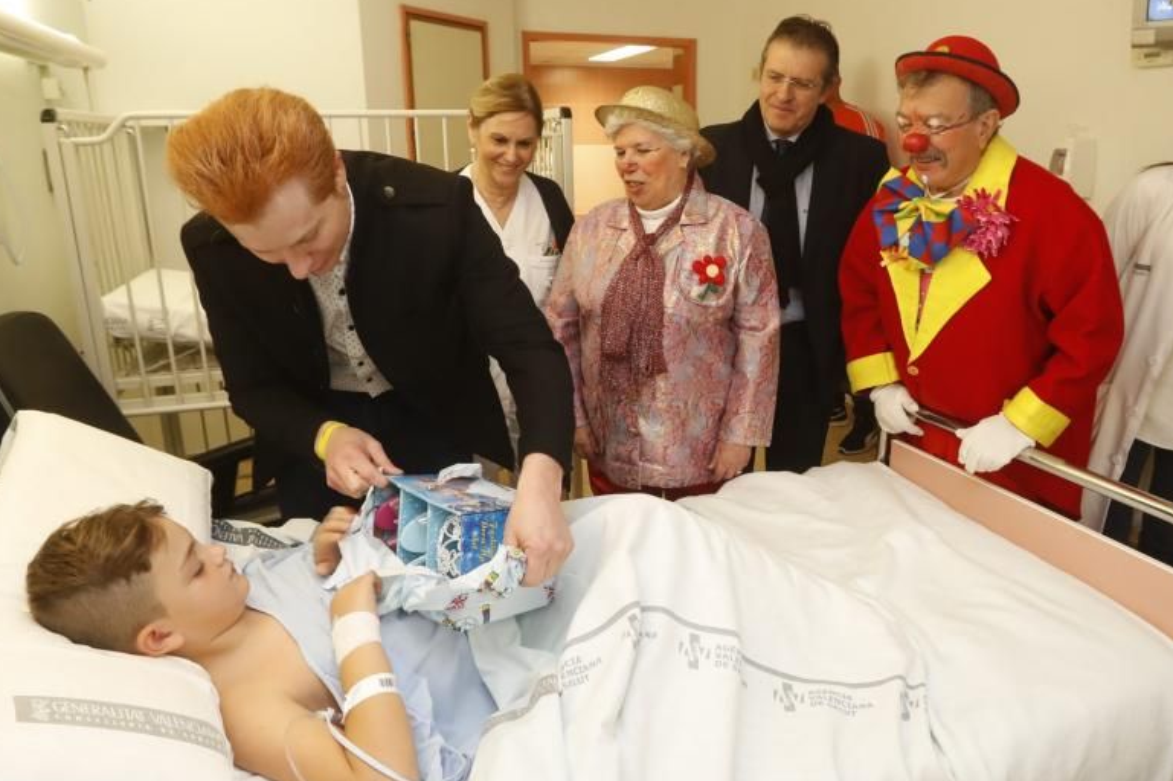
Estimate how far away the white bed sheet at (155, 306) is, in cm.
306.1
